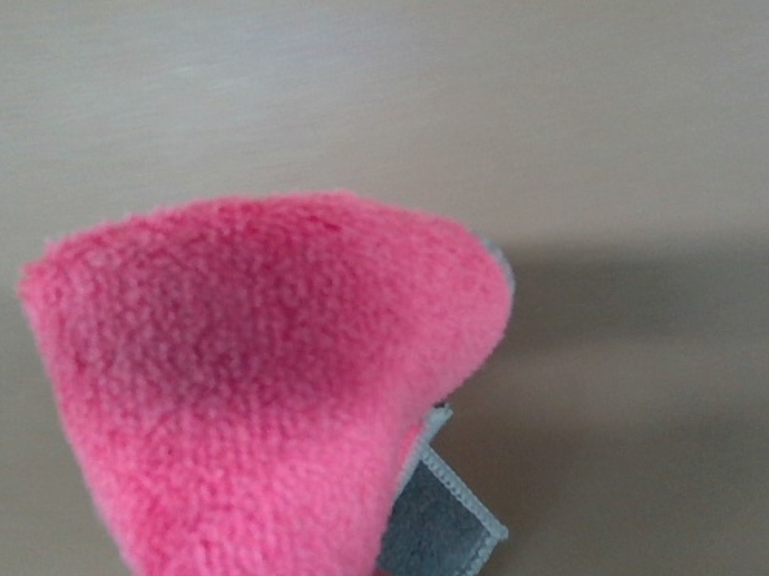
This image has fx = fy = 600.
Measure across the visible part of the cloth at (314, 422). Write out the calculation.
Real span ≈ 6.8 cm
Edge pixels: (94, 497), (477, 368)
Span in the image = √((477 - 94)² + (497 - 368)²) = 404 px
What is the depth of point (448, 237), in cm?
10.4
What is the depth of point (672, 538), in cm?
19.4
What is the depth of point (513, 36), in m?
0.165
